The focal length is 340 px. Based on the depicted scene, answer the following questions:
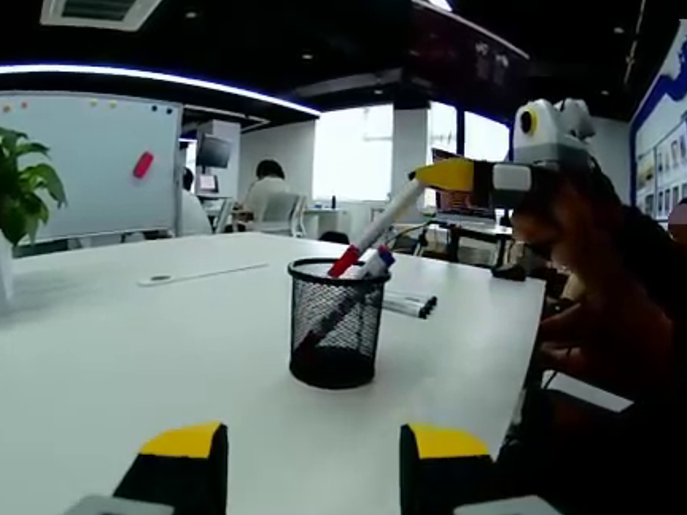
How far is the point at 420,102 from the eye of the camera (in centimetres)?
481.5

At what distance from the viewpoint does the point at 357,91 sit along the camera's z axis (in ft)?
16.57

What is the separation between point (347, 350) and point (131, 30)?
3.28 metres

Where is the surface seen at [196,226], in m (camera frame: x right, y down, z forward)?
(-0.923, -0.207, 1.979)

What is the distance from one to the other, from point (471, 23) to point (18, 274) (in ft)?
5.22

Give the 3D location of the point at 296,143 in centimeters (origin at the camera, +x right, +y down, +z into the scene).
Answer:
(-82.5, -210.5, 592.5)

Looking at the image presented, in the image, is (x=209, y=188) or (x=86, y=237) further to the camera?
(x=209, y=188)

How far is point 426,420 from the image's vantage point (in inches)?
9.30

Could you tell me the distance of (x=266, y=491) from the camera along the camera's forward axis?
15.4 cm

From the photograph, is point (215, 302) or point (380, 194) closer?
point (215, 302)

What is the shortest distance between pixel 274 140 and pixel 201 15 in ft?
12.45

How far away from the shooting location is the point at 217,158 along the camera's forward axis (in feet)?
11.71

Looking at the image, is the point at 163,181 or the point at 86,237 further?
the point at 163,181

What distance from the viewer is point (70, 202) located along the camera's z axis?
3.207 feet

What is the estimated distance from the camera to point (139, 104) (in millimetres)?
1134

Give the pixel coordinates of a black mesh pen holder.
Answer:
(336, 325)

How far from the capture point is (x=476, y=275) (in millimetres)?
806

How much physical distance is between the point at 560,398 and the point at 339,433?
345 mm

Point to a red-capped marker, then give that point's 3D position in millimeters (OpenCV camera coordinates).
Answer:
[376, 232], at (28, -21, 290)

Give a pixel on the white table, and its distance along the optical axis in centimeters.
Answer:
[61, 388], 20.0 centimeters
